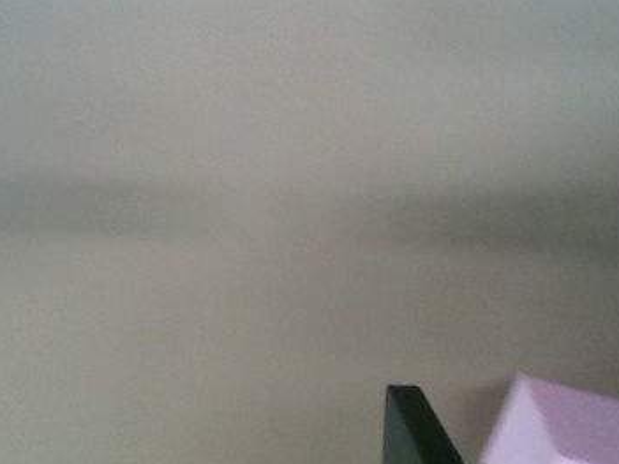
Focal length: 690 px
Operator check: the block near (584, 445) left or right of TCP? right
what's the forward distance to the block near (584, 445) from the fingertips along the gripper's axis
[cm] about 14 cm
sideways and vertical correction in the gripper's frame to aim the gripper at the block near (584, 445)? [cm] right: 17 cm, down: 8 cm
